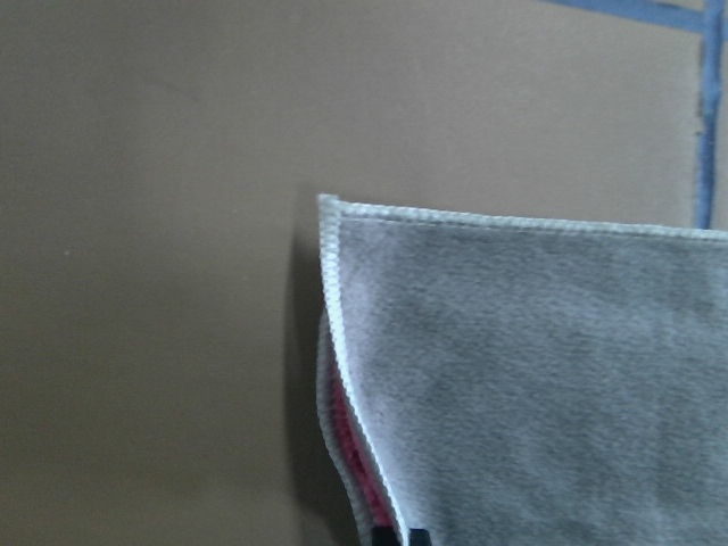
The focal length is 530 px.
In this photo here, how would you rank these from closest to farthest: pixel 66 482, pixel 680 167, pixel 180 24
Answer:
pixel 66 482
pixel 180 24
pixel 680 167

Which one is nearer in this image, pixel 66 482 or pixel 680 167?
pixel 66 482

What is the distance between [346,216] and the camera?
0.190m

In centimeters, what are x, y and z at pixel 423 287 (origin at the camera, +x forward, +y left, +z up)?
(19.2, -2.1, -0.4)

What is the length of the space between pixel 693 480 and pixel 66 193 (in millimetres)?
249

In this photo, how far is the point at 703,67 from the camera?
0.723 feet

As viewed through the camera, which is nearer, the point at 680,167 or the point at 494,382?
the point at 494,382

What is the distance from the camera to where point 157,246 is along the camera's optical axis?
0.599ft

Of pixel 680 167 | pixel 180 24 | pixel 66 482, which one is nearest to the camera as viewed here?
pixel 66 482

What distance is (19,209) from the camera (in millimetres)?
178

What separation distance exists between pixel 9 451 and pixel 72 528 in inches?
1.27

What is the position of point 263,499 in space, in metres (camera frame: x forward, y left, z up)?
(0.179, 0.034, -0.076)

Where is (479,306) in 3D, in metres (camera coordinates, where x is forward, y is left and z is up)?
(0.194, -0.042, -0.011)

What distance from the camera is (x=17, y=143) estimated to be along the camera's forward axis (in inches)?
7.08

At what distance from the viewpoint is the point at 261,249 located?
0.187 meters

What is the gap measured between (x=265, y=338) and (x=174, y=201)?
5.7 cm

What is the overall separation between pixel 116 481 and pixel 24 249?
0.083 meters

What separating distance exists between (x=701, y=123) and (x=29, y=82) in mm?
257

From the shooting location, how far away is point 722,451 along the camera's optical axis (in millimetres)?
201

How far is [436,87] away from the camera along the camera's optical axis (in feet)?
0.665

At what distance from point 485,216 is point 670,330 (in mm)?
85

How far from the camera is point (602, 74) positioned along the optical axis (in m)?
0.213
